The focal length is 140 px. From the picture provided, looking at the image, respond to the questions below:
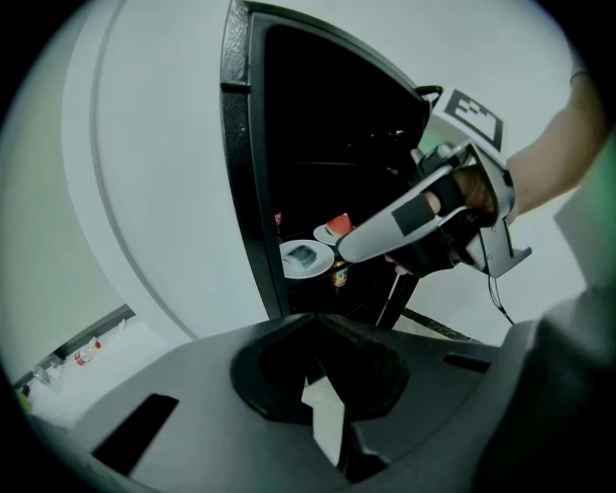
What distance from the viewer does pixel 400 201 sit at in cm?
8.1

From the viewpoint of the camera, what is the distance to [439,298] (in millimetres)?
633

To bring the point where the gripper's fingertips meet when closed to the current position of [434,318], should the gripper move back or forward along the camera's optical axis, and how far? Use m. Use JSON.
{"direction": "forward", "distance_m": 0.558}

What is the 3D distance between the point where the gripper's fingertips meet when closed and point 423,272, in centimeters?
11.1

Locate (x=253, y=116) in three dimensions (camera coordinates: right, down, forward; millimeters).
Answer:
(-43, -97, 85)

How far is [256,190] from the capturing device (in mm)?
109

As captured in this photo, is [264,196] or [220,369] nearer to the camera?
[220,369]

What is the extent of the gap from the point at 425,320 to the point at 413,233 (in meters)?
1.028

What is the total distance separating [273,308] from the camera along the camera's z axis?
0.178 meters

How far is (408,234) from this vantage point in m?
0.083

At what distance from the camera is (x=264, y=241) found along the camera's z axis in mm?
130

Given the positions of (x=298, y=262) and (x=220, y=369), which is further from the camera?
(x=298, y=262)

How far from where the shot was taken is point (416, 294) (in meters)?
0.728

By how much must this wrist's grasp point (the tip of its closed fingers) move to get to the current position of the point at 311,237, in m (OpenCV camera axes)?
(-0.004, -0.076, 0.323)

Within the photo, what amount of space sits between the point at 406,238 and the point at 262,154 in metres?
0.119

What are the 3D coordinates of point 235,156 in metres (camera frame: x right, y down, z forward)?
(-0.055, -0.065, 0.091)

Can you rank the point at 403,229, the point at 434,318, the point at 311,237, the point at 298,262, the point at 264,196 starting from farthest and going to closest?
the point at 434,318 > the point at 311,237 > the point at 298,262 > the point at 264,196 > the point at 403,229

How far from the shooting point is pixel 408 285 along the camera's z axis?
0.353 meters

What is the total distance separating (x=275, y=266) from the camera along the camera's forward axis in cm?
14.8

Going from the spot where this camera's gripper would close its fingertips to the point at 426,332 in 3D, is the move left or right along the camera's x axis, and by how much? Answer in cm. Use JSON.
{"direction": "right", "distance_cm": 72.0}

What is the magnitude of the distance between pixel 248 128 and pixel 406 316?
1134 millimetres

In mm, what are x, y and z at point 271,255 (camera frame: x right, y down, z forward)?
(-37, 11, 140)

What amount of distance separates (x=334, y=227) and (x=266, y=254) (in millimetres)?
289

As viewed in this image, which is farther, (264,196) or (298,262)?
(298,262)

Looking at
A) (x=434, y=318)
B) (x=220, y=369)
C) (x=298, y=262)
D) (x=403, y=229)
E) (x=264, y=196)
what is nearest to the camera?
(x=220, y=369)

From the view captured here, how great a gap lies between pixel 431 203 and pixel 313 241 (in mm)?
298

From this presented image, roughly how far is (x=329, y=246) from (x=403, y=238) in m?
0.273
